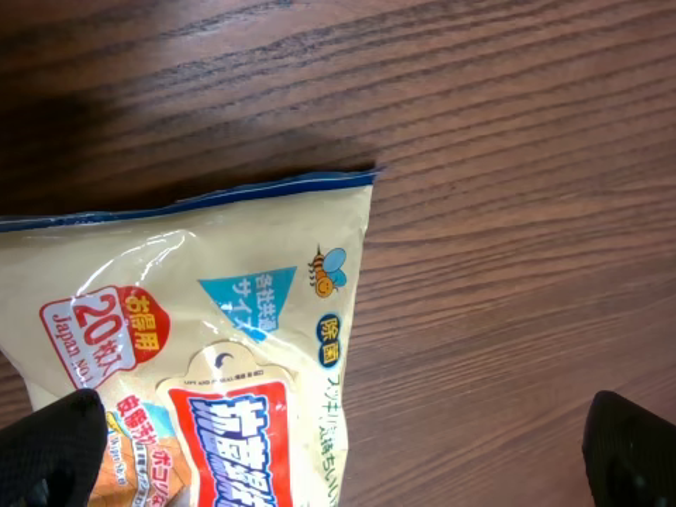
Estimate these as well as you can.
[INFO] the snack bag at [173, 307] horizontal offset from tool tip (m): 0.051 to the left
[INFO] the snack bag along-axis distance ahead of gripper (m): 0.052
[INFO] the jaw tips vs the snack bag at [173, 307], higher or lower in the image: lower
